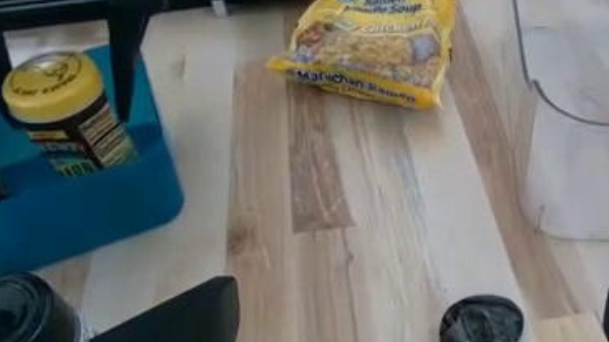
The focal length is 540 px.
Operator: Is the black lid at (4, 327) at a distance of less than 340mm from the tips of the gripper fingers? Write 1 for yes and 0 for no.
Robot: 1
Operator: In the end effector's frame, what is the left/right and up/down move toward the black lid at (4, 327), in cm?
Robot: 15.1cm left, then 5.6cm down
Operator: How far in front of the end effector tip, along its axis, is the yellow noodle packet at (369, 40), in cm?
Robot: 32.8cm
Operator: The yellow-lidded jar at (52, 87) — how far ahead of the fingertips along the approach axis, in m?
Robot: 0.188m
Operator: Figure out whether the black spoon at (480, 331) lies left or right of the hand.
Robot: Right
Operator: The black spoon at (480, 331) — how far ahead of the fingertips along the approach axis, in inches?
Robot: 6.2in
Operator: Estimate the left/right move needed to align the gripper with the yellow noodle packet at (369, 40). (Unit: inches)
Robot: 0.6in left
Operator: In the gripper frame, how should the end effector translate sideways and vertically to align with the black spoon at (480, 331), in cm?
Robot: 4.6cm right, then 10.8cm down
